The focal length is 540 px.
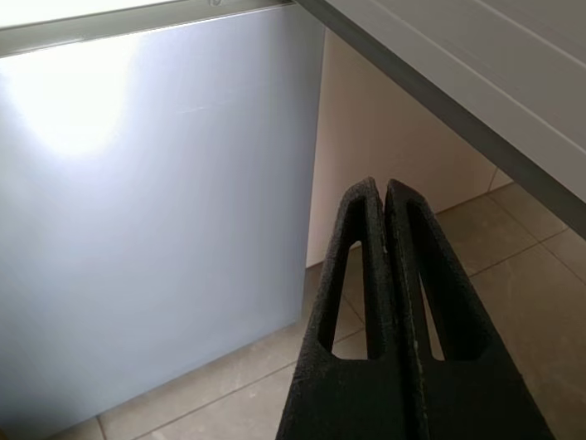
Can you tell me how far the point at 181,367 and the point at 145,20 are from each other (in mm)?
740

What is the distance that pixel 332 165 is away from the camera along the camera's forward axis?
42.55 inches

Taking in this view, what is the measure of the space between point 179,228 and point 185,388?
467 mm

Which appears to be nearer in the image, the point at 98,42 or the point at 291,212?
the point at 98,42

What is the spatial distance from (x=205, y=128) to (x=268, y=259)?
35.4cm

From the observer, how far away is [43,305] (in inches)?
33.48

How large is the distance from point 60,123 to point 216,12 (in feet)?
0.770

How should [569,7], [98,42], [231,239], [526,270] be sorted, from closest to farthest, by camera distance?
[569,7], [98,42], [231,239], [526,270]

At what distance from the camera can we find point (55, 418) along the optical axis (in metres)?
1.065

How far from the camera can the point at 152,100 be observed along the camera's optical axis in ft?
2.324

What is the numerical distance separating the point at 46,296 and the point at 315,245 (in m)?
0.562

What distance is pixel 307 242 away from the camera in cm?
108.9

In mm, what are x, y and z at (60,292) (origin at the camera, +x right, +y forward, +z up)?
(-351, 849, -110)

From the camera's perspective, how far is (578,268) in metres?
1.445

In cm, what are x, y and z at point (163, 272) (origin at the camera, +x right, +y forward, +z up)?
(-21.7, 93.3, -8.9)

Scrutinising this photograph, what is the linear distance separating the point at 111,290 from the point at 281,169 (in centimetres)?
33.8

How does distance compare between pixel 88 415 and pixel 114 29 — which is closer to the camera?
pixel 114 29

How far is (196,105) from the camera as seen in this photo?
0.746 meters

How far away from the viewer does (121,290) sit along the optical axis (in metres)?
0.910

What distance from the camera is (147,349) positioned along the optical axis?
1.058 metres

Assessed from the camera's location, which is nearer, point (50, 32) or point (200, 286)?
point (50, 32)

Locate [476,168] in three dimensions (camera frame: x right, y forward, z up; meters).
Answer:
(0.477, 1.370, 0.135)

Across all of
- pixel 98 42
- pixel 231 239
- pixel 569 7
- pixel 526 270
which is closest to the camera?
pixel 569 7
